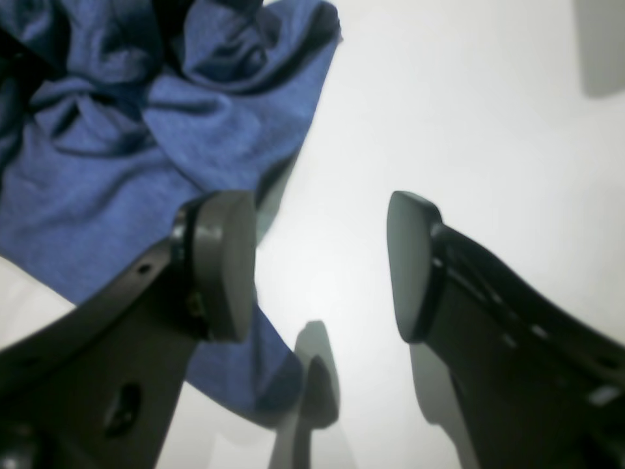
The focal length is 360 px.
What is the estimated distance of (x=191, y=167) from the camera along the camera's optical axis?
0.719ft

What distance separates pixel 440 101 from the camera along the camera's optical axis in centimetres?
22.2

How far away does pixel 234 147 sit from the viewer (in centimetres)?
22.1

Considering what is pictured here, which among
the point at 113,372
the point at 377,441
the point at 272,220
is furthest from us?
the point at 272,220

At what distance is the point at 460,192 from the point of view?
190 mm

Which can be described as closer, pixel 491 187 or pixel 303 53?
pixel 491 187

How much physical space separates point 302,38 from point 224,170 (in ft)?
0.370

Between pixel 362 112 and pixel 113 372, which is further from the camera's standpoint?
pixel 362 112

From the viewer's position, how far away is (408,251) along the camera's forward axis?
9.4 cm

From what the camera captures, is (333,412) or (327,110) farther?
(327,110)

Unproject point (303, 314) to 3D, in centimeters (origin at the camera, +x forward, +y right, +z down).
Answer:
(17.6, -0.4, 3.9)

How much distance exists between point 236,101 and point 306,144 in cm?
5.9

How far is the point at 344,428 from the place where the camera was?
0.491 ft

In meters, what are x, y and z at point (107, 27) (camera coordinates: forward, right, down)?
(0.237, -0.131, -0.132)

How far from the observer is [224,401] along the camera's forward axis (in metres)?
0.163

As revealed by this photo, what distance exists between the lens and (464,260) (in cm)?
7.4

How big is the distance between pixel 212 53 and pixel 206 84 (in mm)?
22

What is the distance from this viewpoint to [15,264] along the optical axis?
0.223m

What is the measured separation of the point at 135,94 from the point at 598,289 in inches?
11.88

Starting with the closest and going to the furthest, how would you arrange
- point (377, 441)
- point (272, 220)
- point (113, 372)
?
point (113, 372)
point (377, 441)
point (272, 220)

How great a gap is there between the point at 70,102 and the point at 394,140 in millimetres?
233

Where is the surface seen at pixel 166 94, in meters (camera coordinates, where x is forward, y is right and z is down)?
(0.247, -0.097, -0.094)

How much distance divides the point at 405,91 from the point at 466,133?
2.01 inches
